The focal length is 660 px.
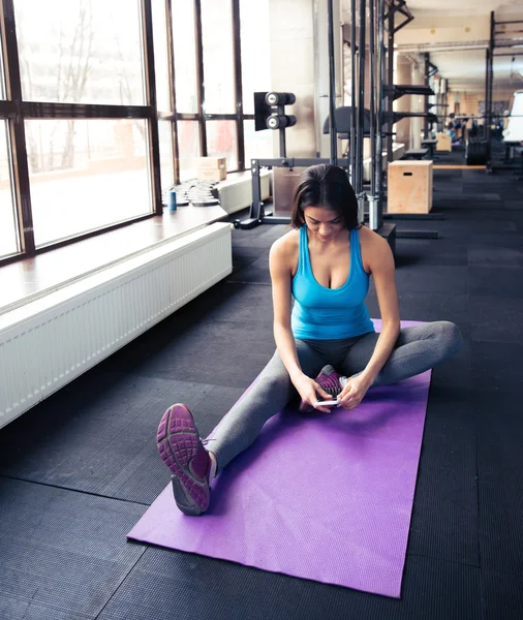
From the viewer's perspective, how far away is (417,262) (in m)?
4.50

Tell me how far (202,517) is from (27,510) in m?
0.46

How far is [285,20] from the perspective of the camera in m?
6.24

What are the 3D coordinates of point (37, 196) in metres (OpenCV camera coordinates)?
(-1.10, -0.56, 3.24)

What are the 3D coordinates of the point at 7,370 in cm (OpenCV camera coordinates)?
(-81, 19, 212)

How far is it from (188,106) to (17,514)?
5.48m

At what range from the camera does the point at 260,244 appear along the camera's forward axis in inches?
209

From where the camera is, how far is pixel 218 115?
713 centimetres

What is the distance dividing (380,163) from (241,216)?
7.78 feet

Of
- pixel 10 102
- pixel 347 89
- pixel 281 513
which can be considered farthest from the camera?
pixel 347 89

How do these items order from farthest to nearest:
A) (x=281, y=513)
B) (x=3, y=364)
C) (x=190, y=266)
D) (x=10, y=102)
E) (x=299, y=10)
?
(x=299, y=10), (x=190, y=266), (x=10, y=102), (x=3, y=364), (x=281, y=513)

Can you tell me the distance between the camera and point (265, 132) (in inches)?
318

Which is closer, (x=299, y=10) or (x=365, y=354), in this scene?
(x=365, y=354)

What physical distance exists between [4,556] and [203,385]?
1.07m

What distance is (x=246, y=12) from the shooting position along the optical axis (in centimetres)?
769

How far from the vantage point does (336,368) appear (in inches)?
88.0

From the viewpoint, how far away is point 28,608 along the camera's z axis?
1368 mm

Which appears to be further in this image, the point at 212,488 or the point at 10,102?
the point at 10,102

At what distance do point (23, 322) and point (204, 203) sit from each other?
9.21 feet

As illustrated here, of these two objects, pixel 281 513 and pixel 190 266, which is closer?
pixel 281 513

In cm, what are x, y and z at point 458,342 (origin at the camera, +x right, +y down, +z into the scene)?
(65, 11, 217)

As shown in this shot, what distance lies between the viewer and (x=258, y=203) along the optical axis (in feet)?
20.6

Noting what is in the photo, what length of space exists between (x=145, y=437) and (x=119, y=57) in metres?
2.86
